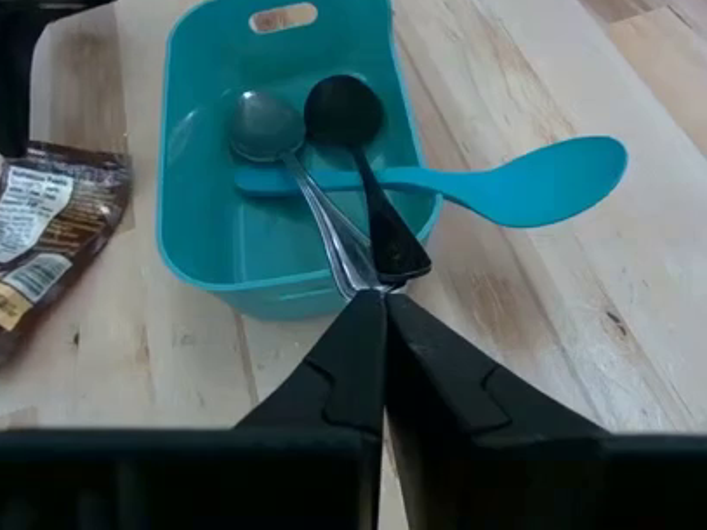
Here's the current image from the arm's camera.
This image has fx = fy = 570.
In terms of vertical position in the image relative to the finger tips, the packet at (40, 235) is further up.
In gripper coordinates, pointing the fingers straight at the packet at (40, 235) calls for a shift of 15.4 centimeters to the left and 4.8 centimeters down.
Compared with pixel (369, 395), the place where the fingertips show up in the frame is higher.
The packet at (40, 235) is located 22.8 centimeters from the end effector's fingertips.
